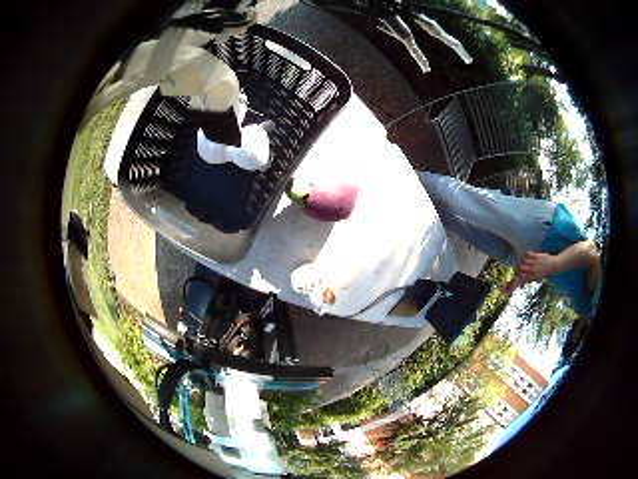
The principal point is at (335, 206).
| pixel (413, 298) observed depth | 0.684 metres. |
| pixel (254, 262) depth value | 0.360 metres. |
| nearer item, pixel (431, 158) vs pixel (421, 118) | Pixel (421, 118). |
| pixel (312, 272) vs pixel (282, 178) nearer camera | Pixel (282, 178). |
| range pixel (254, 262) to pixel (435, 136) | 1.624 metres. |
